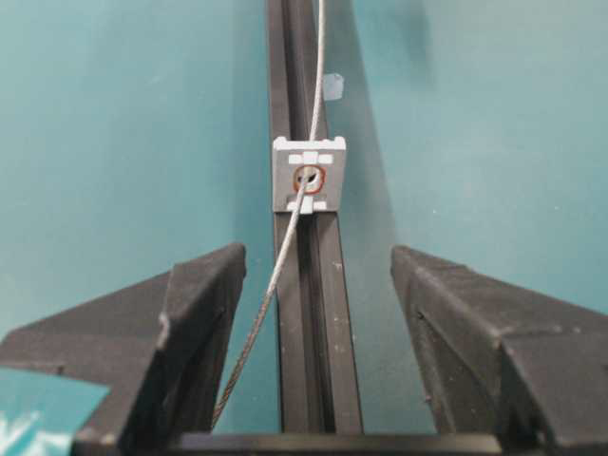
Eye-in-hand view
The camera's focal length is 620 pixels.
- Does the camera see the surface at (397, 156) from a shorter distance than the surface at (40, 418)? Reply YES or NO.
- NO
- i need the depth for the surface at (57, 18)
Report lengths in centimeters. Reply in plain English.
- The surface at (57, 18) sits 30.1 cm from the camera.
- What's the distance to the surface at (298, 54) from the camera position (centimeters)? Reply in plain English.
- The camera sees the surface at (298, 54) at a depth of 23.3 cm.
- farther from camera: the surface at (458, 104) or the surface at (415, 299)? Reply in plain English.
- Between the surface at (458, 104) and the surface at (415, 299), the one lying at greater depth is the surface at (458, 104).
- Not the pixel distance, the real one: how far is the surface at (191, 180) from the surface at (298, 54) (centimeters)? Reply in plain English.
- Measured point to point, the surface at (191, 180) and the surface at (298, 54) are 6.3 cm apart.
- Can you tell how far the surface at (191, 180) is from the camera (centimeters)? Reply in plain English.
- Measured from the camera, the surface at (191, 180) is 24.1 cm away.
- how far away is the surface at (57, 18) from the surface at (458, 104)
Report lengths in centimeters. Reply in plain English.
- distance from the surface at (458, 104) to the surface at (57, 18) is roughly 19.7 cm
